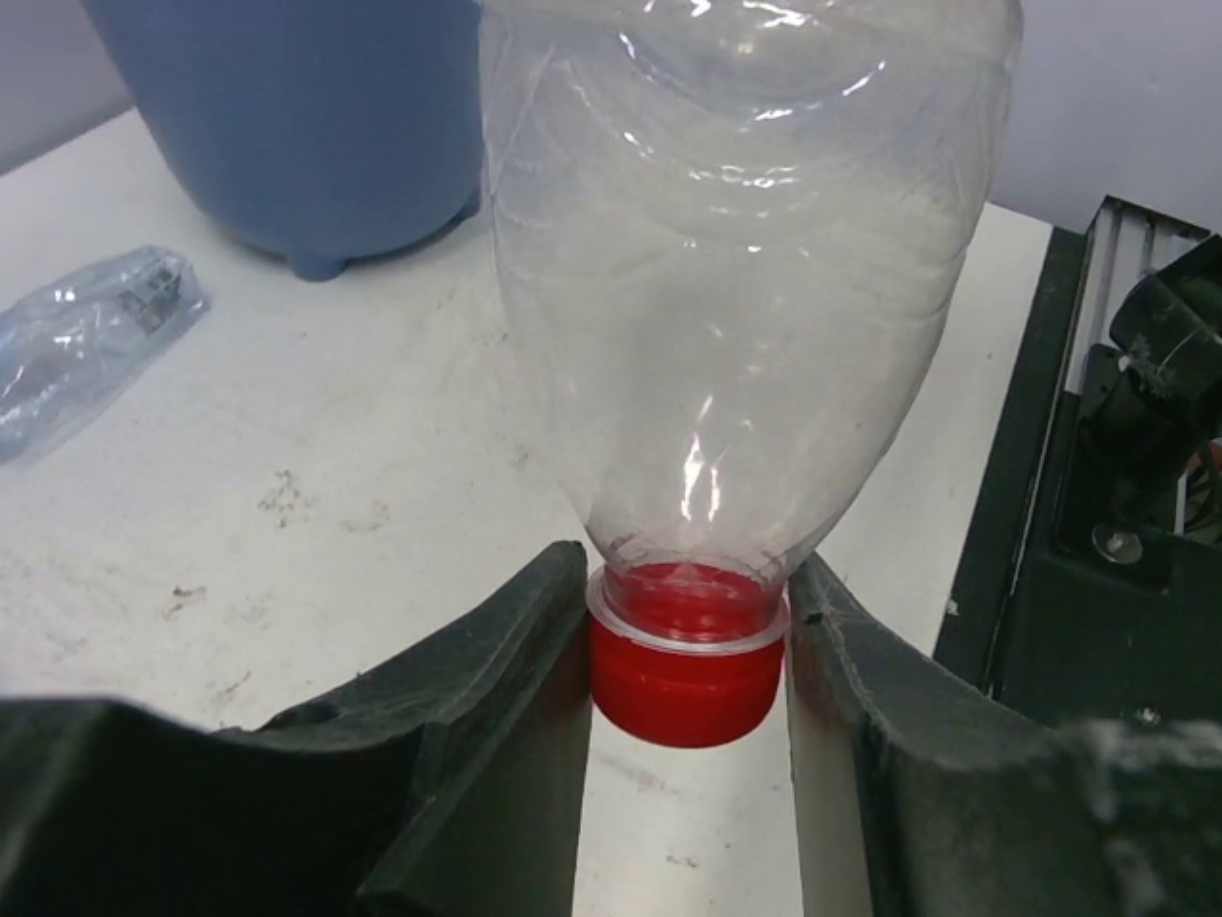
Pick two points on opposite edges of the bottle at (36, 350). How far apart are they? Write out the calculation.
Actual span ~ 6.9 cm
Opposite edges: (10, 308), (81, 422)
Span in pixels = sqrt((81 - 10)**2 + (422 - 308)**2) = 134 px
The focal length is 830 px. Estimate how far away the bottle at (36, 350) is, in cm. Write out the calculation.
Depth = focal length * actual span / span in pixels = 830 * 6.9 / 134 = 42.7 cm
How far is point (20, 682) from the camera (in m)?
0.367
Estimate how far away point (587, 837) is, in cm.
35.9
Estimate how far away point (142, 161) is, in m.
0.600
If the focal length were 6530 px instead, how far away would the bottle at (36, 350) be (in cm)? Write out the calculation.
Depth = focal length * actual span / span in pixels = 6530 * 6.9 / 134 = 336.2 cm
